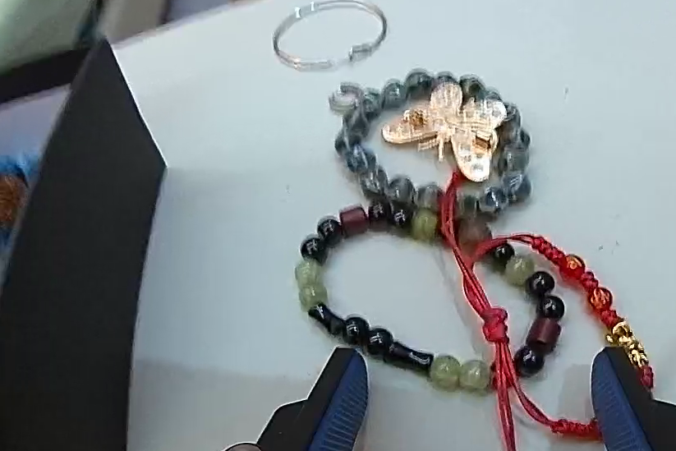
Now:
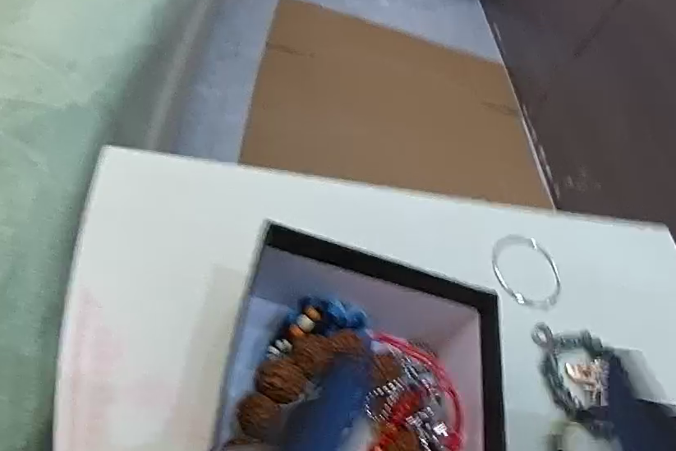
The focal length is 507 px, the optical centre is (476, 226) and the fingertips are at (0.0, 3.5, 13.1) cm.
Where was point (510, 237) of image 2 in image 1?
[308, 8]
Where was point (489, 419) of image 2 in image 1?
[44, 216]
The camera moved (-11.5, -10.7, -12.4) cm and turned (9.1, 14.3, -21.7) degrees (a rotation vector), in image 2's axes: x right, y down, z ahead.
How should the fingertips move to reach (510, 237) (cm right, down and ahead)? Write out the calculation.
In image 1: (308, 8)
Lens distortion: large, but it mostly cancels out here
With the camera's turn undone = (308, 8) rotated by (-9.1, -14.3, 21.7) degrees = (258, 10)
Parallax in x = 258 - 510 = -252 px
Pixels from centre = 258 - 476 = -218 px
Depth = (focal length * move right - pixels from centre * move ahead) / parallax = (507 * (-11.5) - (-218) * (-12.4)) / (-252) = (-5830.5 - 2703.2) / (-252) = -8533.7 / (-252) = 33.9 cm
Right of the camera = (x - centre x) * depth / focal length = (510 - 476) * 33.9 / 507 = 2.3 cm
Down from the camera = (y - centre y) * depth / focal length = (237 - 226) * 33.9 / 507 = 0.7 cm
From the fingertips = (right, down, depth) - fingertips = (2.3, 0.7, 33.9) - (0.0, 3.5, 13.1) = (2.3, -2.8, 20.8) cm
If I closed now, would that point be between the fingertips? no
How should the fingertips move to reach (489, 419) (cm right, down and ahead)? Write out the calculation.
In image 1: (44, 216)
Lens distortion: too large to triangulate
Estimated depth: about 18.8 cm
Right of the camera: about 0.5 cm
Down from the camera: about 7.5 cm
From the fingertips = (right, down, depth) - fingertips = (0.5, 7.5, 18.8) - (0.0, 3.5, 13.1) = (0.5, 4.0, 5.7) cm
If I closed now, would that point be between the fingertips? no
